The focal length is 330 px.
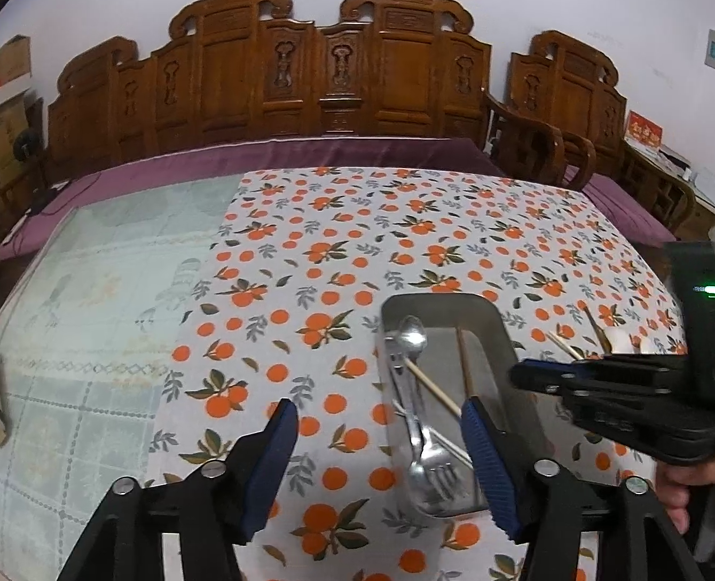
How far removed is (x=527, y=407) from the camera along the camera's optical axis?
0.247 metres

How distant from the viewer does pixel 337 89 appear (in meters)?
1.112

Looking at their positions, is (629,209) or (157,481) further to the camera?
(629,209)

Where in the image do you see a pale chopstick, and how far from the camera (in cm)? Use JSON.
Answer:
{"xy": [432, 385], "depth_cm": 29.6}

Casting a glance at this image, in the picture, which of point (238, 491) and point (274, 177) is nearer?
point (238, 491)

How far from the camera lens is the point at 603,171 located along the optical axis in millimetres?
1244

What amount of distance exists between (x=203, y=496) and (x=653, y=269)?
1537 mm

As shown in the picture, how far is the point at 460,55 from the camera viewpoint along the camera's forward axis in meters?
1.042

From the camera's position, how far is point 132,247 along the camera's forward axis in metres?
0.477

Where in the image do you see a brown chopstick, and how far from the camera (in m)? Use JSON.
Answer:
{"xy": [464, 359], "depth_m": 0.330}

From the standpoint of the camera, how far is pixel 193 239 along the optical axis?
0.482 meters

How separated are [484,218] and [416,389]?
378 mm

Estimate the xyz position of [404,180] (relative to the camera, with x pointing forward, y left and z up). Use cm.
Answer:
(63.9, -9.2, 22.6)

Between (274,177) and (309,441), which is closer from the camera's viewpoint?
(309,441)

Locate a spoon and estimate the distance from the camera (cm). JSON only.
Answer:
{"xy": [414, 337], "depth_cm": 32.7}

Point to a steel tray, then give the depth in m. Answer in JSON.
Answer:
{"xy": [500, 333], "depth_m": 0.304}

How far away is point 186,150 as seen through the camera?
1.136 meters

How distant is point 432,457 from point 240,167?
997 mm

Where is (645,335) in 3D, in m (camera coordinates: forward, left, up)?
(0.361, -0.446, -0.058)

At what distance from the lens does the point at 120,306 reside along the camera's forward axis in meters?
0.380

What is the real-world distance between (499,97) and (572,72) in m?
0.415
